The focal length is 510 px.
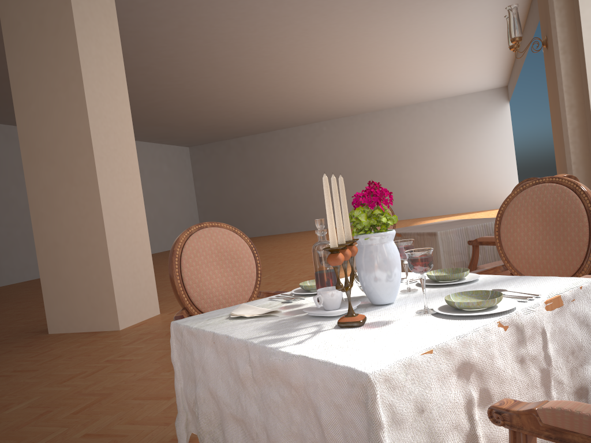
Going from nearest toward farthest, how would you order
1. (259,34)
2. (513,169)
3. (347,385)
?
(347,385)
(259,34)
(513,169)

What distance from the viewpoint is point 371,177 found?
18.7 m

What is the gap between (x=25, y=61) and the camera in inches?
198

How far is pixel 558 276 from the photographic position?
1.79 meters

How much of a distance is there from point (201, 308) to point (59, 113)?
3.82 meters

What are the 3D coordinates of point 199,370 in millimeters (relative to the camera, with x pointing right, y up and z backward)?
(-237, -351, -1261)

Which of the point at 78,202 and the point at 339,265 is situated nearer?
the point at 339,265

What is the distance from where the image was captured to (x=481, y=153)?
1735 cm

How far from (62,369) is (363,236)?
10.8ft

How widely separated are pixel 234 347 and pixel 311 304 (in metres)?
0.31

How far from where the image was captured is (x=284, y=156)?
64.8ft

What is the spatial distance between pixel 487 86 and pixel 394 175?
4.18m

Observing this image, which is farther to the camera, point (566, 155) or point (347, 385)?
point (566, 155)

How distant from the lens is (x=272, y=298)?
151 centimetres

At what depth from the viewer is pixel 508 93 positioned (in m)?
16.9

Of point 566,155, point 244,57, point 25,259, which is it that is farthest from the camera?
point 25,259

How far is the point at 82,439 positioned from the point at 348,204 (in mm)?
17008

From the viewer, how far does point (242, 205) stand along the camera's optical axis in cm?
2051

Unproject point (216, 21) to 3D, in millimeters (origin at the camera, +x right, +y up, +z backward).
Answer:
(-1236, 3234, -8027)

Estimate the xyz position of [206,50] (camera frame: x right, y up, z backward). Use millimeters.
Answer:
(-1617, 3237, -9340)

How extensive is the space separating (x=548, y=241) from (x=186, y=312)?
1335mm

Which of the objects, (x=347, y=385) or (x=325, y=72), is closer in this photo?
(x=347, y=385)

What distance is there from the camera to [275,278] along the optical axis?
23.5 feet
